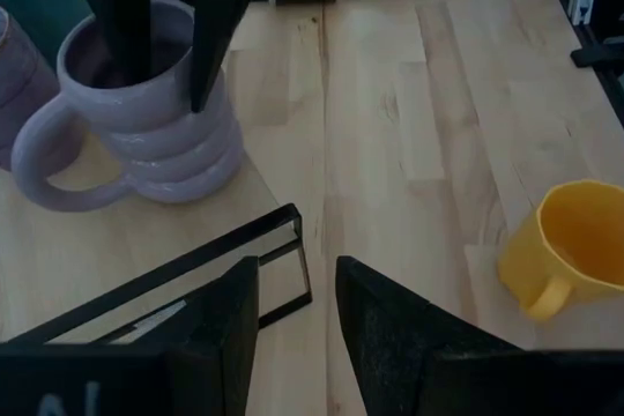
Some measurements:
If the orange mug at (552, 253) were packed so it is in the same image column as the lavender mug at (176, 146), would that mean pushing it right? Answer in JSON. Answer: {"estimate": "no"}
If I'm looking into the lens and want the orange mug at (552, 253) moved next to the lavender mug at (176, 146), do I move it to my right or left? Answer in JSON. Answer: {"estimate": "right"}
